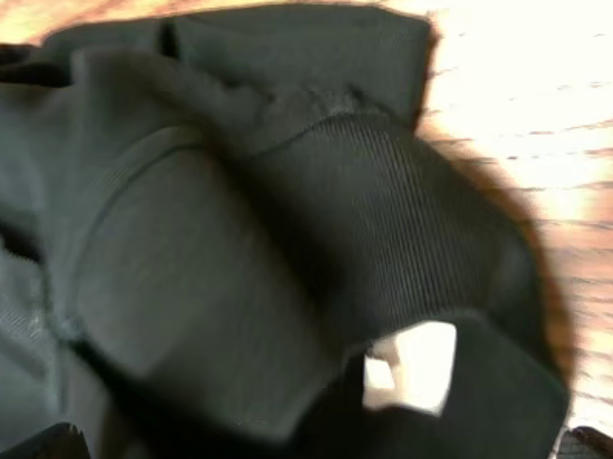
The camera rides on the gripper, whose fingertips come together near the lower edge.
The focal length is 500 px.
**Question:** The white label at (411, 363) closer than 15cm to the fingertips? Answer yes or no.
**Answer:** yes

